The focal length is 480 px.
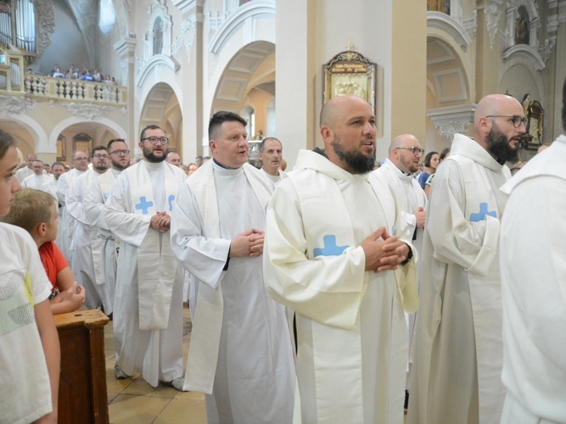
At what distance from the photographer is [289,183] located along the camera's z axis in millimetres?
2176

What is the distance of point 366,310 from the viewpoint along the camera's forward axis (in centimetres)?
213

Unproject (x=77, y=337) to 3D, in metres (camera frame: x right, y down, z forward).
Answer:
(-1.04, 0.64, 2.44)

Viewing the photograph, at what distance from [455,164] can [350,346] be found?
1.34m

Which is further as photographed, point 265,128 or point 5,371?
point 265,128

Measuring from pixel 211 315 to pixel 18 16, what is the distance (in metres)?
23.2

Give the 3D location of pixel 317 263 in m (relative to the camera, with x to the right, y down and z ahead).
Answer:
(0.15, 0.22, 2.00)

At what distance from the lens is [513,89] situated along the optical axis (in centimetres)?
1317

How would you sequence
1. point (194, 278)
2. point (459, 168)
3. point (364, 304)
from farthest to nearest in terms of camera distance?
point (194, 278)
point (459, 168)
point (364, 304)

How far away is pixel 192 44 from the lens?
505 inches

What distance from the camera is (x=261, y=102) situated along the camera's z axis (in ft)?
66.3

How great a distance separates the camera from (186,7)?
42.8ft

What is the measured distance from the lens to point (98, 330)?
8.05 ft

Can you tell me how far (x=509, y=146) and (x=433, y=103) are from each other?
14.1 metres

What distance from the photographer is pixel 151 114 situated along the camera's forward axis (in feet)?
57.6

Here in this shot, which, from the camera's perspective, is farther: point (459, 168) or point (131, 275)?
point (131, 275)

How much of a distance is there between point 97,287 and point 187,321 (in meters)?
1.29

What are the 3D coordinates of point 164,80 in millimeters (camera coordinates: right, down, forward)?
(-3688, -4073, 14884)

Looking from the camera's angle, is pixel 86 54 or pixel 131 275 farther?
pixel 86 54

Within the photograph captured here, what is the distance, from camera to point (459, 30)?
438 inches

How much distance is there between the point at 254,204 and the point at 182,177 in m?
1.33

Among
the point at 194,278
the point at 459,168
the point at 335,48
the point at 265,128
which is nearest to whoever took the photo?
the point at 459,168

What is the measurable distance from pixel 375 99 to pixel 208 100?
6006mm
